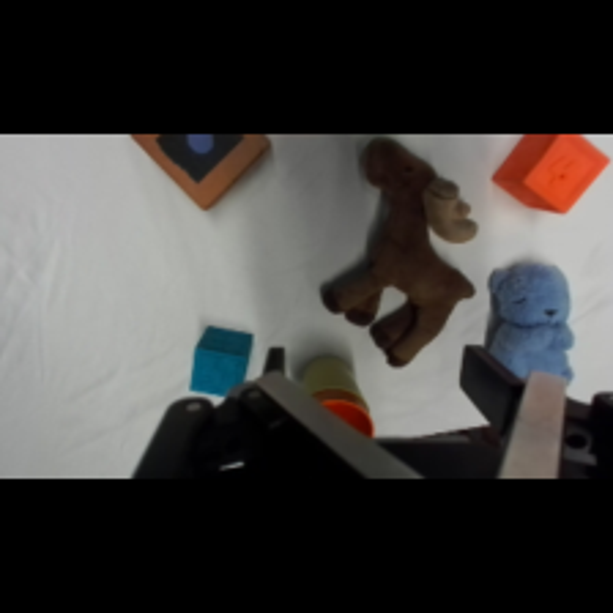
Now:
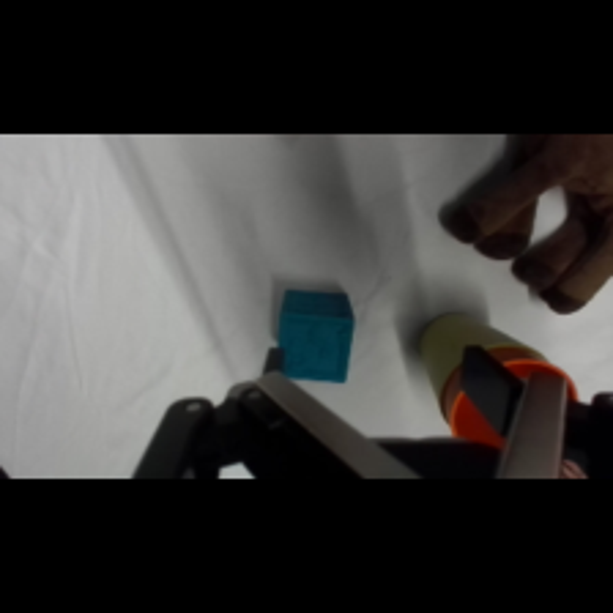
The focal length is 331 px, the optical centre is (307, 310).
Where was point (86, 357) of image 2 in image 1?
[49, 357]
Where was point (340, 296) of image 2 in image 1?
[247, 337]
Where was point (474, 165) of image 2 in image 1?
[344, 261]
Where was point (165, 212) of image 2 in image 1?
[122, 262]
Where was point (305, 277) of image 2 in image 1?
[223, 319]
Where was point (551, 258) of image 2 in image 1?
[389, 329]
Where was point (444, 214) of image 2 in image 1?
[323, 290]
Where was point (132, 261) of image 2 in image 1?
[94, 292]
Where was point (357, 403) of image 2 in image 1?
hidden
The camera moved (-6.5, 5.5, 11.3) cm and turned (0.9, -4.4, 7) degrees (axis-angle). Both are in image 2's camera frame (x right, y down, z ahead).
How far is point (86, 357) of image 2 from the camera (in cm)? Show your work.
Same point in image 1: (49, 357)
Lens distortion: small
With the camera's turn undone = (49, 357) rotated by (-0.9, 4.4, -7) degrees = (94, 388)
Shift in y = 388 - 357 = 31 px
Pixels from centre = 388 - 310 = 78 px
Depth = (focal length * move down - pixels from centre * move ahead) / shift = (331 * 5.5 - 78 * 11.3) / 31 = (1820.5 - 881.4) / 31 = 939.1 / 31 = 30.3 cm
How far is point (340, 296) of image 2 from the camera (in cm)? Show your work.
Same point in image 1: (247, 337)
Lens distortion: small
With the camera's turn undone = (247, 337) rotated by (-0.9, 4.4, -7) degrees = (277, 347)
Shift in x = 277 - 340 = -63 px
Pixels from centre = 277 - 307 = -30 px
Depth = (focal length * move right - pixels from centre * move ahead) / shift = (331 * (-6.5) - (-30) * 11.3) / (-63) = (-2151.5 - (-339)) / (-63) = -1812.5 / (-63) = 28.8 cm
